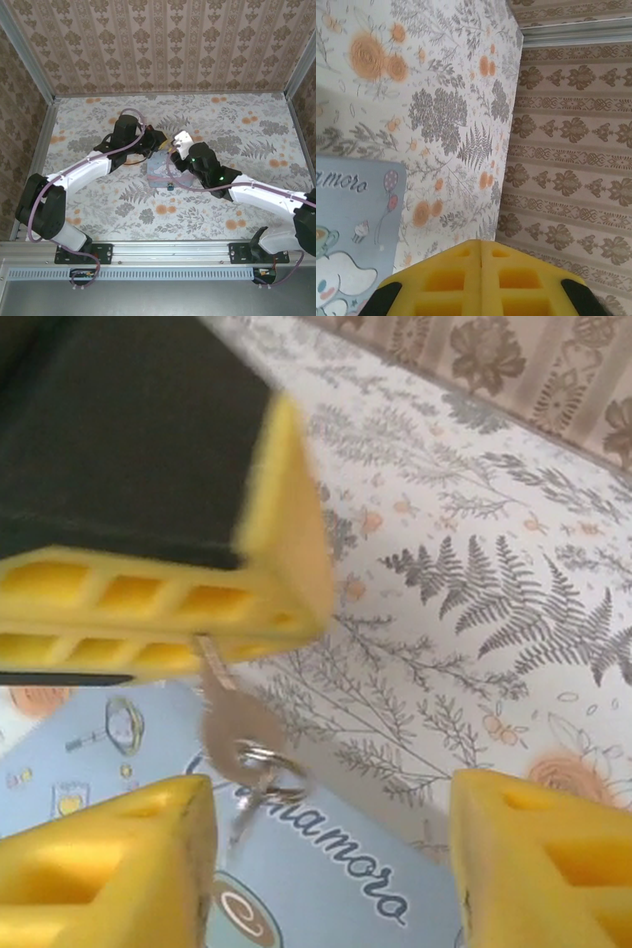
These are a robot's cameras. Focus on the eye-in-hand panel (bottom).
The forward distance from the fingertips along the gripper's axis to the blue tin at (x=329, y=890) is 6 cm.
For the jaws to point directly at the blue tin at (x=329, y=890), the camera frame direction is down.
